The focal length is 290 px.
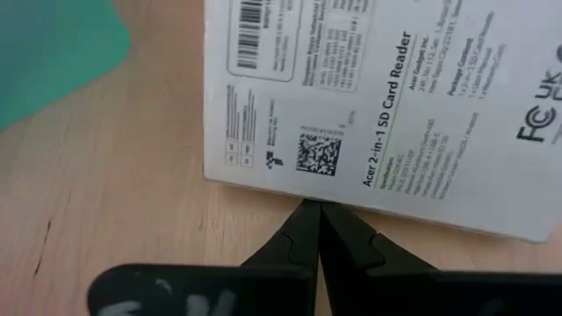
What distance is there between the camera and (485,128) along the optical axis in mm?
79

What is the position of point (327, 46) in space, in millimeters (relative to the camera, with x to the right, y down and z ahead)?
(12, -31, 78)

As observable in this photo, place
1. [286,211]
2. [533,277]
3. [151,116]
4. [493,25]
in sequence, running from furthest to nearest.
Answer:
[151,116]
[286,211]
[493,25]
[533,277]

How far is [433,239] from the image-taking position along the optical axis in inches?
4.03

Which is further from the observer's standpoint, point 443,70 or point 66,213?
point 66,213

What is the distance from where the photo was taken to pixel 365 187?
0.300 feet

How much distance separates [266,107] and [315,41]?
0.93 inches

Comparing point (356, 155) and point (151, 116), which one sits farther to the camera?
point (151, 116)

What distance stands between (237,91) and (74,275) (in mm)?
91

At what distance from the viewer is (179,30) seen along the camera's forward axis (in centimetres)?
15.0

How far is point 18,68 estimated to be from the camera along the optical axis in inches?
4.87

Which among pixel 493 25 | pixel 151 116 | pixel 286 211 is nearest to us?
pixel 493 25

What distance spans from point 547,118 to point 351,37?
0.06m

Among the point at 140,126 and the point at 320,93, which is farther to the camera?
the point at 140,126

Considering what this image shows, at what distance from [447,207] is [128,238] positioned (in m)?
0.11

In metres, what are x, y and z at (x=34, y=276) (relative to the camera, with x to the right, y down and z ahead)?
(-0.092, 0.043, 0.104)

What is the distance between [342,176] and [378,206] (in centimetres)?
1.6

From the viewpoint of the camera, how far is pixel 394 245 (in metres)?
0.07

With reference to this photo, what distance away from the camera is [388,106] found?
0.267 feet

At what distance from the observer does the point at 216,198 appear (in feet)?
0.36

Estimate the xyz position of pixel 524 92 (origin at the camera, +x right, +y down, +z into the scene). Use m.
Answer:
(0.064, -0.018, 0.074)

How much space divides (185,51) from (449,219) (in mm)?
138

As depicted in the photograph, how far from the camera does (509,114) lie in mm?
77
